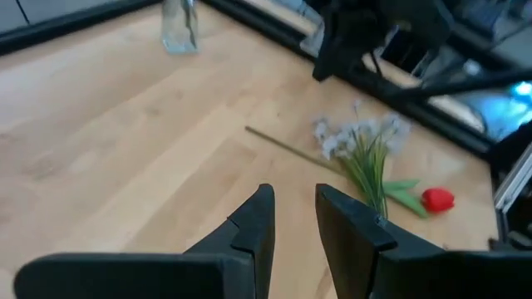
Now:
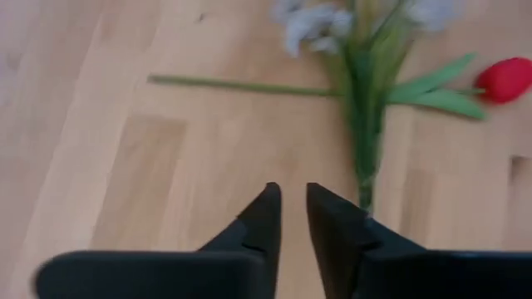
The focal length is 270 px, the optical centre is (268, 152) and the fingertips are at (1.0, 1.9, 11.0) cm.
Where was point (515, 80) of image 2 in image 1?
[441, 199]
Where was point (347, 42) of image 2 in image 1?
[355, 154]
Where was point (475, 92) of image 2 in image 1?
[421, 200]
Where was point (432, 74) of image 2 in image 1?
[398, 182]
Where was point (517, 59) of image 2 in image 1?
[441, 188]
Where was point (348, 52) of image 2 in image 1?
[356, 157]
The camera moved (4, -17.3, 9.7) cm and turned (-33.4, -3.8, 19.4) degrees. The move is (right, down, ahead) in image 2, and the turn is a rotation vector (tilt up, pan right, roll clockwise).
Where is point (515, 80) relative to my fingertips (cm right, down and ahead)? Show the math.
In image 1: (441, 199)
Lens distortion: small
Corrected for the turn = (441, 199) rotated by (33.4, 3.8, -19.4) degrees = (473, -45)
Shift in y = -45 - 80 = -125 px
Pixels from centre = -45 - 152 = -197 px
Depth = (focal length * move down - pixels from centre * move ahead) / shift = (270 * (-17.3) - (-197) * 9.7) / (-125) = (-4671 - (-1910.9)) / (-125) = -2760.1 / (-125) = 22.1 cm
Right of the camera: about 20.5 cm
Down from the camera: about -5.9 cm
From the fingertips = (right, down, depth) - fingertips = (20.5, -5.9, 22.1) - (1.0, 1.9, 11.0) = (19.5, -7.8, 11.1) cm
Between the fingers? no
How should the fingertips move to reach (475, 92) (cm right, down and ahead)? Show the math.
In image 1: (421, 200)
Lens distortion: small
Corrected for the turn = (421, 200) rotated by (33.4, 3.8, -19.4) degrees = (448, -34)
Shift in y = -34 - 92 = -126 px
Pixels from centre = -34 - 152 = -186 px
Depth = (focal length * move down - pixels from centre * move ahead) / shift = (270 * (-17.3) - (-186) * 9.7) / (-126) = (-4671 - (-1804.2)) / (-126) = -2866.8 / (-126) = 22.8 cm
Right of the camera: about 17.8 cm
Down from the camera: about -5.1 cm
From the fingertips = (right, down, depth) - fingertips = (17.8, -5.1, 22.8) - (1.0, 1.9, 11.0) = (16.8, -7.0, 11.8) cm
Between the fingers? no
